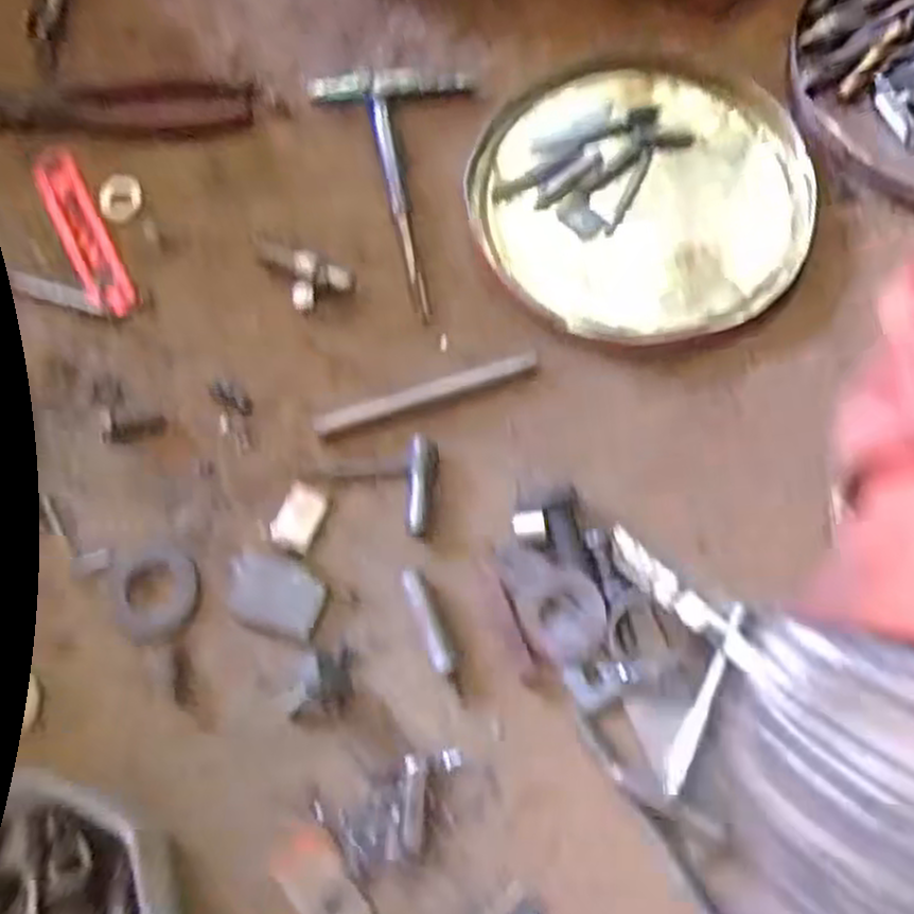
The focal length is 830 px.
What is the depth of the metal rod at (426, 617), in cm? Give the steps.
Opposite edges: (409, 568), (452, 678)
Actual span ≈ 5.8 cm
Span in pixels = √((452 - 409)² + (678 - 568)²) = 118 px
Depth = focal length · actual span / span in pixels = 830 · 5.8 / 118 = 40.8 cm
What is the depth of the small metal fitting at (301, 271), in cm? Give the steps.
Opposite edges: (258, 243), (352, 291)
Actual span ≈ 5.9 cm
Span in pixels = √((352 - 258)² + (291 - 243)²) = 106 px
Depth = focal length · actual span / span in pixels = 830 · 5.9 / 106 = 46.2 cm
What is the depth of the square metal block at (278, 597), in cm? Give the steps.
Opposite edges: (229, 578), (325, 607)
Actual span ≈ 5.0 cm
Span in pixels = √((325 - 229)² + (607 - 578)²) = 100 px
Depth = focal length · actual span / span in pixels = 830 · 5.0 / 100 = 41.5 cm
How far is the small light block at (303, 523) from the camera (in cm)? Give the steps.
Opposite edges: (316, 487), (282, 549)
Actual span ≈ 3.7 cm
Span in pixels = √((316 - 282)² + (549 - 487)²) = 71 px
Depth = focal length · actual span / span in pixels = 830 · 3.7 / 71 = 43.3 cm
